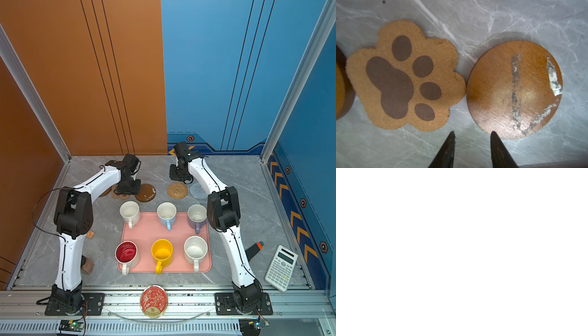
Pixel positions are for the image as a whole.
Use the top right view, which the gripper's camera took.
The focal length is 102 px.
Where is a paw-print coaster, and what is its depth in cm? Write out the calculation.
Pixel: (402, 75)
Endpoints: (362, 102), (457, 54)
Span in pixels = sqrt((457 - 362)^2 + (102 - 54)^2) = 106 px
Physical span: about 12.0 cm
Depth = focal length * physical span / span in pixels = 102 * 12.0 / 106 = 11.5 cm
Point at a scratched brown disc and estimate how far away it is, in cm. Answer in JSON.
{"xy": [514, 90], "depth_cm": 11.3}
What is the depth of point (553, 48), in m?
0.12
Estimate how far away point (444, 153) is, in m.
0.07
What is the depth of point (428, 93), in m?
0.12
